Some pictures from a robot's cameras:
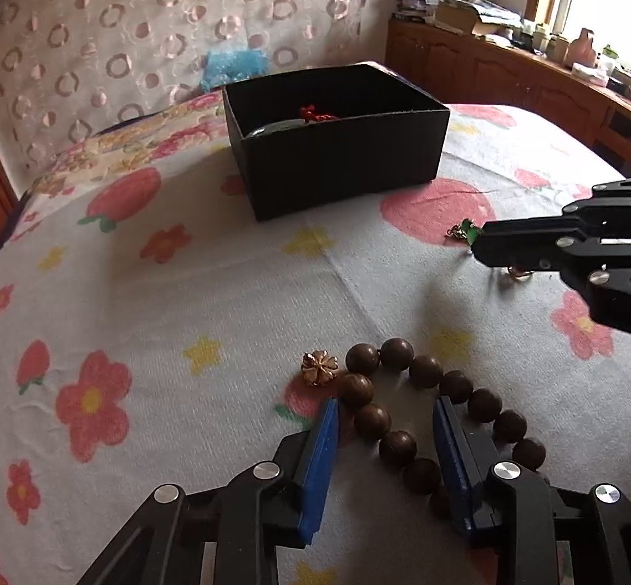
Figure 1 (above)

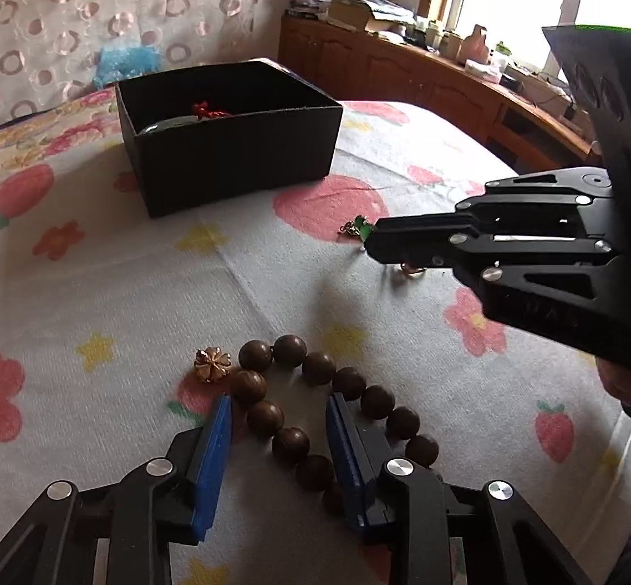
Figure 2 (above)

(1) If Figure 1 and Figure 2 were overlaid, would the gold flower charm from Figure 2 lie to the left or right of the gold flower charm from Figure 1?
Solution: left
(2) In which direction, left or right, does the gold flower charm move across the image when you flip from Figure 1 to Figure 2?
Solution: left
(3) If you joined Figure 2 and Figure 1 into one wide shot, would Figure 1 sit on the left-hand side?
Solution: yes
